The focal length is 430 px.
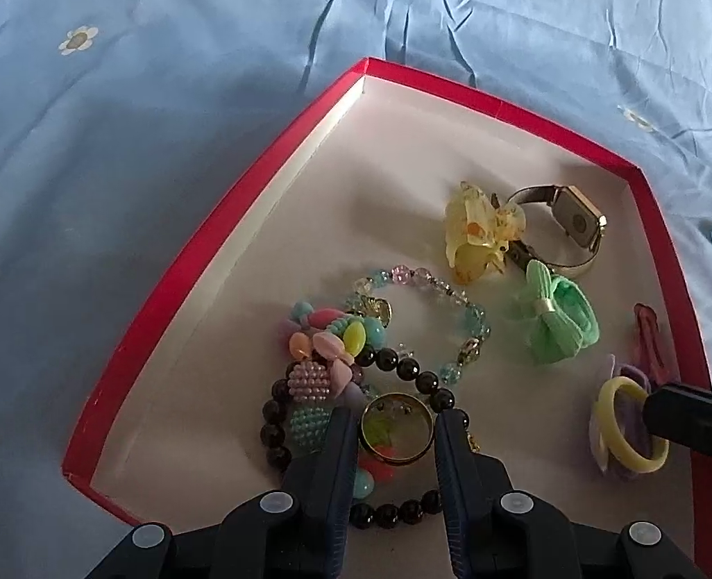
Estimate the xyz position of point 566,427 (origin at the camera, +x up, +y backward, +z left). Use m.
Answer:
(-0.051, -0.140, -0.078)

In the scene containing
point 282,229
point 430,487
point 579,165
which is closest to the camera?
point 430,487

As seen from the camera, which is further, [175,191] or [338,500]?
[175,191]

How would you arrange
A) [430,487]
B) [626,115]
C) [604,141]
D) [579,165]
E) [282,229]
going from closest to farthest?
[430,487], [282,229], [579,165], [604,141], [626,115]

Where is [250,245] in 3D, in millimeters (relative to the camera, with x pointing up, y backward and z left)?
(18, -173, 44)

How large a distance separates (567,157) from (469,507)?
26.4cm

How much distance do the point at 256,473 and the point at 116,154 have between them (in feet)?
0.678

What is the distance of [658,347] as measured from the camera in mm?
163

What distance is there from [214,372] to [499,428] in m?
0.099

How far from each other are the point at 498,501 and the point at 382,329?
0.082 m

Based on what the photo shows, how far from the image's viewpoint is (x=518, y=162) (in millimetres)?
256

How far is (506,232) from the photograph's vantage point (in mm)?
175

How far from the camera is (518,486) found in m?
0.124

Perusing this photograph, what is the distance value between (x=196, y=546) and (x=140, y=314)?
70 millimetres

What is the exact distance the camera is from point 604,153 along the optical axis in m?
0.253

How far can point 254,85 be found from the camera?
11.64 inches

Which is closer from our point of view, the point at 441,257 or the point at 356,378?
the point at 356,378

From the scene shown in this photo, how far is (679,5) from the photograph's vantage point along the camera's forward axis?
34.5 cm

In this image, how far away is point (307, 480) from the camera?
0.279 feet

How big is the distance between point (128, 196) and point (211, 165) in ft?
0.156

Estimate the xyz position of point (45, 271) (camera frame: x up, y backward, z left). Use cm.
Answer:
(1.1, -16.5, 14.8)

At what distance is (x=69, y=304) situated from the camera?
0.482 feet

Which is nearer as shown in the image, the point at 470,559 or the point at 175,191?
the point at 470,559
